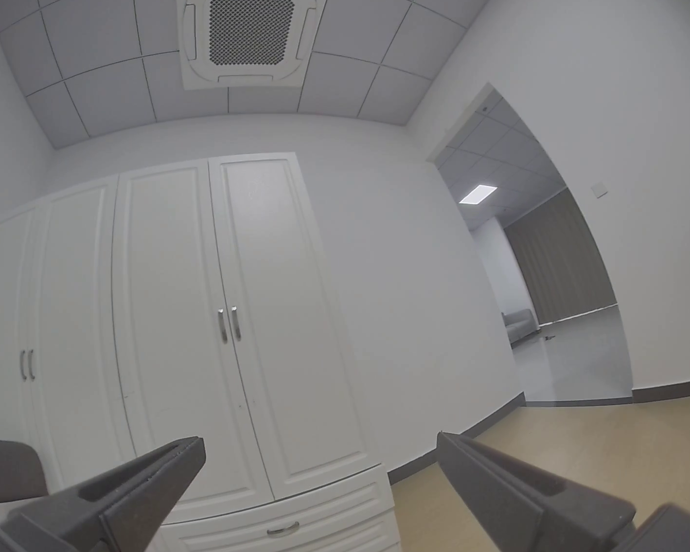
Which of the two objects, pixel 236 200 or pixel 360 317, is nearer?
pixel 236 200

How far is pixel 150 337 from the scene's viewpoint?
2.114ft

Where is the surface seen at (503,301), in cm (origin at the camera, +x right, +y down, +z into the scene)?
(375.6, 49.5, 548.1)

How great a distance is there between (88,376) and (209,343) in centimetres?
44.4

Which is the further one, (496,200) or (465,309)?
(496,200)

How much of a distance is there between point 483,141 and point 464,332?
2791 mm

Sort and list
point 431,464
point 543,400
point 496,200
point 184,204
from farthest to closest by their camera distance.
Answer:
point 496,200 → point 543,400 → point 431,464 → point 184,204

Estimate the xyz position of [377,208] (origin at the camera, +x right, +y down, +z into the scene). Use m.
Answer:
(0.250, -0.507, 1.907)

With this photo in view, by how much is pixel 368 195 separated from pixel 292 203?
105.1 centimetres

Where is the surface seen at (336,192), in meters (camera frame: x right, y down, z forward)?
(-0.056, -0.612, 1.828)

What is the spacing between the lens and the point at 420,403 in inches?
57.28

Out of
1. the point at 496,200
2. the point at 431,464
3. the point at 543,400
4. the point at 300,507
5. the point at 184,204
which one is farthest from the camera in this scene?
the point at 496,200

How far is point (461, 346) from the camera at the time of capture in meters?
1.728

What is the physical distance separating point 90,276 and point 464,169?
171.68 inches

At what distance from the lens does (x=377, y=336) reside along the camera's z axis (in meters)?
1.511

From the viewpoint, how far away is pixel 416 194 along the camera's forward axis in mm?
2154

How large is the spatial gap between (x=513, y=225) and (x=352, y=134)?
607.2 cm

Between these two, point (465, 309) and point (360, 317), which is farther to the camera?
point (465, 309)

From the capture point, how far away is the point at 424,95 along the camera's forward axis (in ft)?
7.453

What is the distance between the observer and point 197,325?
0.715 m

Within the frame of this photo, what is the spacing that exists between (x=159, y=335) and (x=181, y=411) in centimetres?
25.3

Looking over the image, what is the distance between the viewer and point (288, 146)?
73.84 inches

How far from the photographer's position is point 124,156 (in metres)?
1.380
